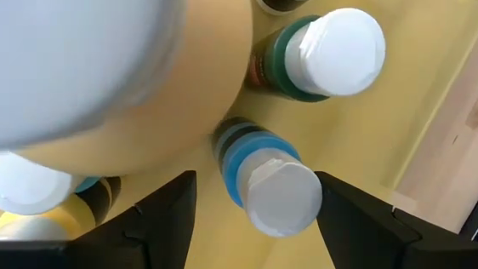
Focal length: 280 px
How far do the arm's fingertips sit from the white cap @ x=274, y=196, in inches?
About 0.9 inches straight-line.
